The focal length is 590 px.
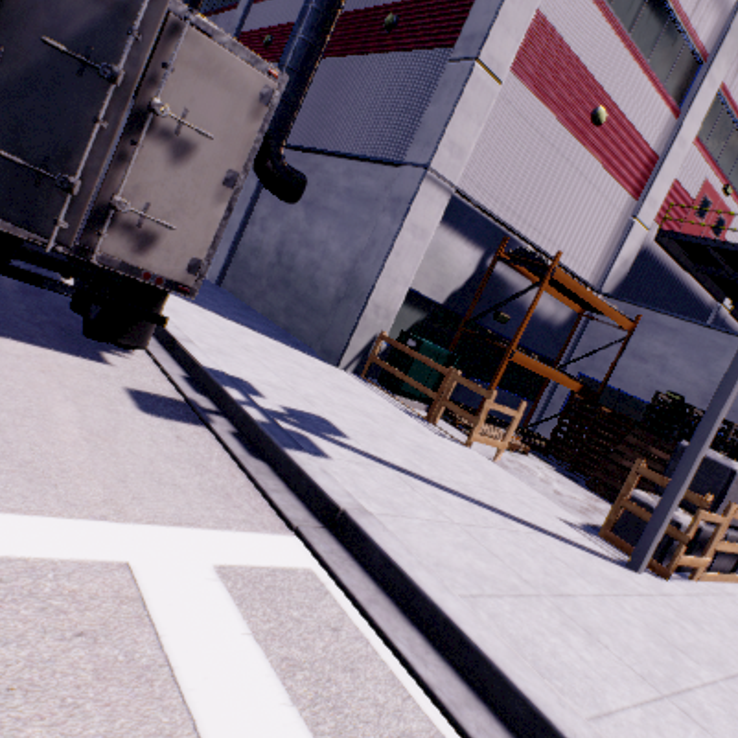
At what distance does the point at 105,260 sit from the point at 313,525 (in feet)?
12.5

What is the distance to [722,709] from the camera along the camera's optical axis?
458 centimetres

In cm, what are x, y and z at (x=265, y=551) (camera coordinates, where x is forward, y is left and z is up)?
(458, 78, -140)

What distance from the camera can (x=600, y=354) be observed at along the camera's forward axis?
17590 millimetres

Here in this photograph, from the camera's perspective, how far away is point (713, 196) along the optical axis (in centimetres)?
1992

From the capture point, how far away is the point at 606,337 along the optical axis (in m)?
17.6

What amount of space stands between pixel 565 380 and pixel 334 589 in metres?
12.5

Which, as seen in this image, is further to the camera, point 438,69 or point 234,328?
point 438,69

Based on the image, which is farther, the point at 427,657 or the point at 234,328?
the point at 234,328

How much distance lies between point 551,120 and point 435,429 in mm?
8874

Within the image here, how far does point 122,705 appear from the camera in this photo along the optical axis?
2.70 m

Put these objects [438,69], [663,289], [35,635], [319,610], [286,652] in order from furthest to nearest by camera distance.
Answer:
[663,289]
[438,69]
[319,610]
[286,652]
[35,635]

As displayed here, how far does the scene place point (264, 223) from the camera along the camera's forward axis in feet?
61.3

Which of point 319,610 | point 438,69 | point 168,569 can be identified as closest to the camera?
point 168,569

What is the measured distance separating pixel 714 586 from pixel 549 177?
35.3ft

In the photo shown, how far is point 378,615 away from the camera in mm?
4192

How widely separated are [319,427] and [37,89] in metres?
4.60

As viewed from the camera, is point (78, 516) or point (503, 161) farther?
point (503, 161)

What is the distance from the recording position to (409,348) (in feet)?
42.3

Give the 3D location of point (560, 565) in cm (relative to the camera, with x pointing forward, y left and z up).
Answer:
(642, -215, -220)

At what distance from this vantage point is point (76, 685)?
8.88 ft

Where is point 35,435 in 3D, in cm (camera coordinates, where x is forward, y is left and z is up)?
(485, 261, -53)

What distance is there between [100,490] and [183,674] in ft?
6.11
